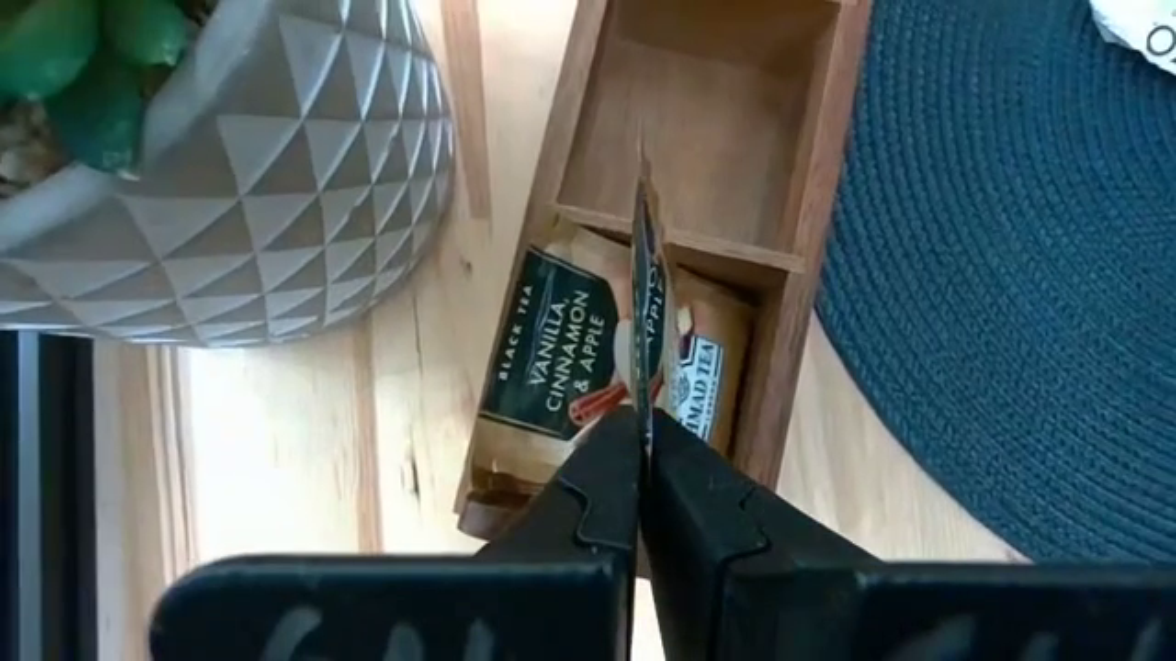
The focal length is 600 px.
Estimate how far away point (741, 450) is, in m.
0.162
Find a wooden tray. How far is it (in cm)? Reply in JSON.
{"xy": [717, 74], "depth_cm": 20.3}
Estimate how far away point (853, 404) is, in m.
0.202
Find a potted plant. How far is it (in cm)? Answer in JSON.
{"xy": [226, 129], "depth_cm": 8.9}
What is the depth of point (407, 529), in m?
0.198
